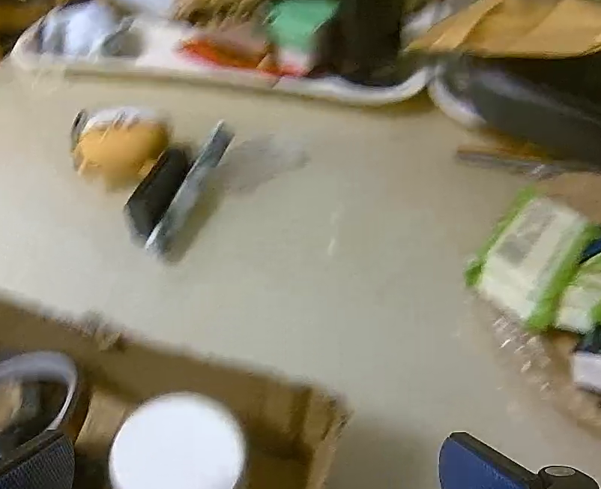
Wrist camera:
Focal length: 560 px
[request] If I'm looking through this camera, how far away is the surface at column 83, row 10 in cm? No need to be exact.
[reply] Looks like 51 centimeters.
[request] i need the depth for the surface at column 551, row 300
Measure in cm. No need to be exact.
[reply] I'd estimate 30 centimeters.
[request] Which one is less deep in the scene, the surface at column 248, row 133 or the surface at column 479, row 390?
[reply] the surface at column 479, row 390
[request] From the camera, how far is the surface at column 416, row 431 in cm? No need to be exact.
[reply] Roughly 28 centimeters from the viewpoint.
[request] For this image, determine the depth of the surface at column 229, row 257. Measure in cm. No need to be exact.
[reply] 36 centimeters from the camera.
[request] In this picture, how far from the camera is the surface at column 46, row 33 in cm? No need to be exact.
[reply] The surface at column 46, row 33 sits about 49 centimeters away.
